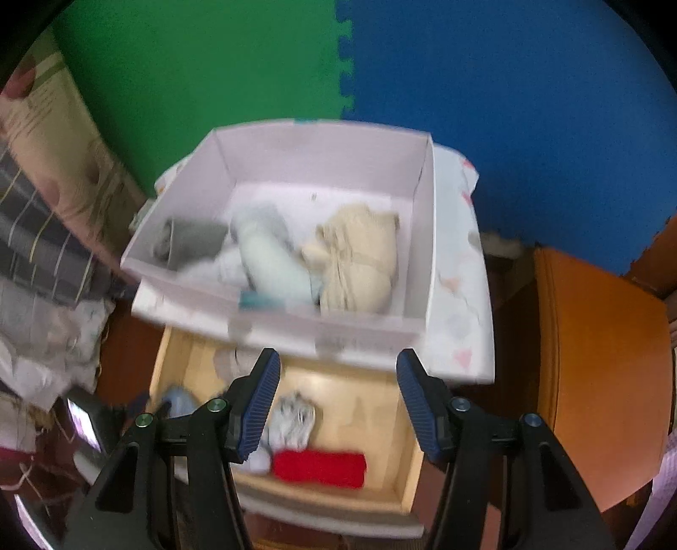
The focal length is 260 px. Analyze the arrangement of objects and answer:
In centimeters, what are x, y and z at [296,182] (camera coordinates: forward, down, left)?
(36.9, -16.1, 5.9)

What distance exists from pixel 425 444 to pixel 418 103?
19.28 inches

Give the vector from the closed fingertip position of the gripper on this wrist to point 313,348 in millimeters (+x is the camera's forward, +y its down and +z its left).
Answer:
(141, 27, 25)

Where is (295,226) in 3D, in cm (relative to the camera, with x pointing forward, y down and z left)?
(33.7, -8.3, 5.4)

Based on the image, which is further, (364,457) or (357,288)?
(364,457)

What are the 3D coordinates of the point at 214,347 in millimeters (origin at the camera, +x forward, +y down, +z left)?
(422, 105, 216)

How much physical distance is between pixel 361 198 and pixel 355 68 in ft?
0.809

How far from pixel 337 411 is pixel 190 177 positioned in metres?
0.395

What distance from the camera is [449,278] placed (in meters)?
0.290

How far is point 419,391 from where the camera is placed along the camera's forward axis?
8.5 cm

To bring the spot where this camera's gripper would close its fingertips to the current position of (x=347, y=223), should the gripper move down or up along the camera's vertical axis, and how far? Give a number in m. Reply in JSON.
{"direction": "up", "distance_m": 0.100}

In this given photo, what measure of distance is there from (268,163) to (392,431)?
1.452 feet

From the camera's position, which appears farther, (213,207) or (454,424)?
(213,207)

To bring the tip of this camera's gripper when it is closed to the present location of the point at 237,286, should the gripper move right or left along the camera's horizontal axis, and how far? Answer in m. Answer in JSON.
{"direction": "left", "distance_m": 0.110}

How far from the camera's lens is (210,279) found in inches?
10.17

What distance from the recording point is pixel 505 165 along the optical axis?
0.409 m

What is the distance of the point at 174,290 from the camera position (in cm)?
23.1

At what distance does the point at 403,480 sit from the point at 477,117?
0.596 metres

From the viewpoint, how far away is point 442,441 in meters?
0.062

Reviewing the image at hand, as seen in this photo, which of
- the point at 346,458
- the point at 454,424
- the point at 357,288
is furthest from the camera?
the point at 346,458

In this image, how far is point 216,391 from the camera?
389 millimetres

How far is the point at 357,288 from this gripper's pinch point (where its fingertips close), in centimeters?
10.5

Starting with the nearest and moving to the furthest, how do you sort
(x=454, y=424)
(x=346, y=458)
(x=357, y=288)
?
(x=454, y=424) → (x=357, y=288) → (x=346, y=458)

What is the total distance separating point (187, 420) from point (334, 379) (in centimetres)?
34.2

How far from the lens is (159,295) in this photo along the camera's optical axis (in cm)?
31.0

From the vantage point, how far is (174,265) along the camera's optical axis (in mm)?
228

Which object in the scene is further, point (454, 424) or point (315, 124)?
point (315, 124)
